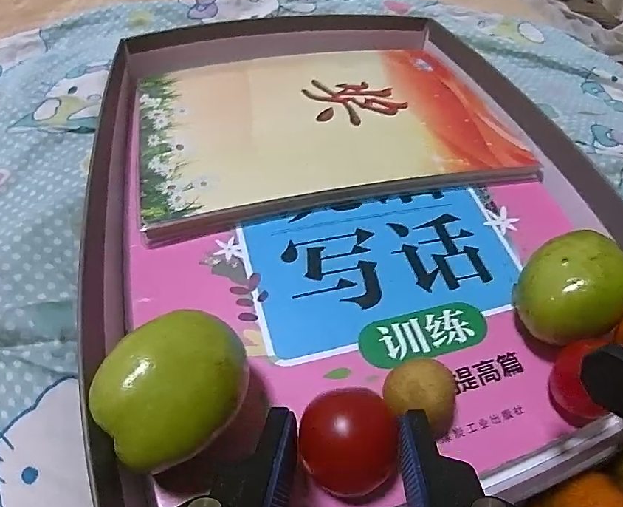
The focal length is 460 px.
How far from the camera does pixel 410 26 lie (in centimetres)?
30.9

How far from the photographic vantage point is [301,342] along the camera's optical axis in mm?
157

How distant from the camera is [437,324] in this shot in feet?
0.538

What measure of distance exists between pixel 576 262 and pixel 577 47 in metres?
0.391

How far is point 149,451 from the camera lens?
10.1cm

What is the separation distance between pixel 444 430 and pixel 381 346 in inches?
1.51

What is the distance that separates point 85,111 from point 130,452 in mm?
226

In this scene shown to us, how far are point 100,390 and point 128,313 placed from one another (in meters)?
0.061

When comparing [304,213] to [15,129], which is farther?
[15,129]

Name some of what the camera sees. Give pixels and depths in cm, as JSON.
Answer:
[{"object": "small yellow fruit", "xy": [421, 386], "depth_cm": 12.6}, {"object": "shallow box", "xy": [99, 213], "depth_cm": 16.7}, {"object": "pink book", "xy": [184, 287], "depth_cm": 17.1}]

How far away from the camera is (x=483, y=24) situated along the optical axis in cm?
39.5

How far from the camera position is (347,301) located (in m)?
0.169

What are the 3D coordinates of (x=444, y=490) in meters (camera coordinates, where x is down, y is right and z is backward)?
(0.047, 0.026, -0.079)

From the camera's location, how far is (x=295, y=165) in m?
0.206

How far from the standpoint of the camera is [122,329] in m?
0.155

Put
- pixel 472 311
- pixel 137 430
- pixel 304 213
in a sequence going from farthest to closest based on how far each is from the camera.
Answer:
pixel 304 213 → pixel 472 311 → pixel 137 430

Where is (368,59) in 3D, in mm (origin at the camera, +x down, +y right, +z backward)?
(-132, 36, -288)

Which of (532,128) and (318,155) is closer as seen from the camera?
(318,155)
